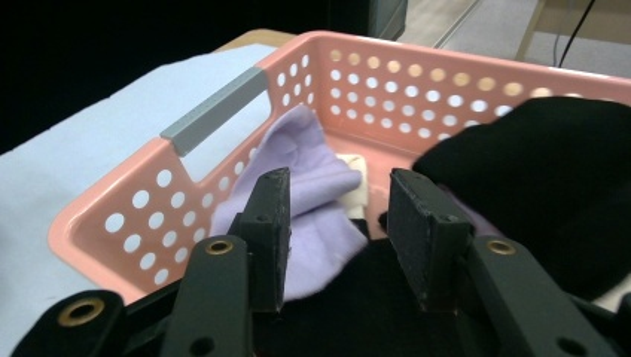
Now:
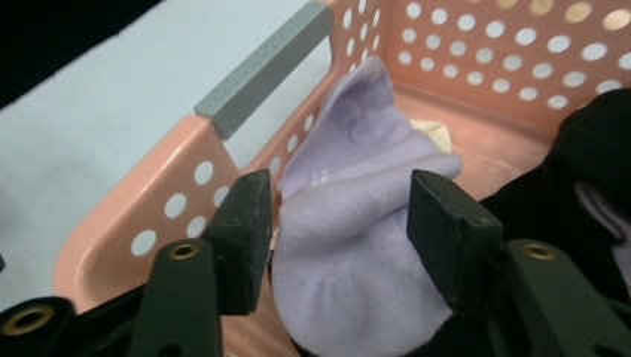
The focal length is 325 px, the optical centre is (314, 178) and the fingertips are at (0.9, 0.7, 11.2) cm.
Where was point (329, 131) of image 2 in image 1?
[270, 161]
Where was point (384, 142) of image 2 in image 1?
[314, 169]
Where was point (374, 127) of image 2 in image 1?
[308, 159]
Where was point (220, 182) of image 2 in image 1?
[178, 188]
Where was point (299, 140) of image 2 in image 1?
[244, 165]
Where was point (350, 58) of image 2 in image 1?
[286, 107]
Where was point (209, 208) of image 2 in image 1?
[167, 206]
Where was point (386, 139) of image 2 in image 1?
[315, 166]
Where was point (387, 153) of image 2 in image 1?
[310, 172]
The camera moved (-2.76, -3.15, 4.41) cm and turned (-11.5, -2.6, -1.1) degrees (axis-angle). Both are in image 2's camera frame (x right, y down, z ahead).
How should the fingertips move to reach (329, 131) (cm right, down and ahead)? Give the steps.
Same point in image 1: (270, 161)
Lens distortion: small
With the camera's turn undone = (270, 161) rotated by (11.5, 2.6, 1.1) degrees = (285, 94)
Shift in x = 285 - 329 = -44 px
Pixels from centre = 285 - 314 = -29 px
Depth = (focal length · move right - pixels from centre · move ahead) / shift = (325 · (-2.76) - (-29) · 4.41) / (-44) = (-897 - (-127.89)) / (-44) = -769.11 / (-44) = 17.5 cm
Right of the camera = (x - centre x) · depth / focal length = (329 - 314) · 17.5 / 325 = 0.8 cm
Down from the camera = (y - centre y) · depth / focal length = (131 - 178) · 17.5 / 325 = -2.5 cm
Offset = (right, down, depth) - fingertips = (0.8, -2.5, 17.5) - (0.9, 0.7, 11.2) = (-0.1, -3.2, 6.3) cm
Between the fingers? no
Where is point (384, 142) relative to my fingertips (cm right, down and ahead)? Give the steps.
Same point in image 1: (314, 169)
Lens distortion: small
With the camera's turn undone = (314, 169) rotated by (11.5, 2.6, 1.1) degrees = (330, 103)
Shift in x = 330 - 384 = -54 px
Pixels from centre = 330 - 314 = 16 px
Depth = (focal length · move right - pixels from centre · move ahead) / shift = (325 · (-2.76) - 16 · 4.41) / (-54) = (-897 - 70.56) / (-54) = -967.56 / (-54) = 17.9 cm
Right of the camera = (x - centre x) · depth / focal length = (384 - 314) · 17.9 / 325 = 3.9 cm
Down from the camera = (y - centre y) · depth / focal length = (142 - 178) · 17.9 / 325 = -2.0 cm
Offset = (right, down, depth) - fingertips = (3.9, -2.0, 17.9) - (0.9, 0.7, 11.2) = (3.0, -2.7, 6.7) cm
Between the fingers? no
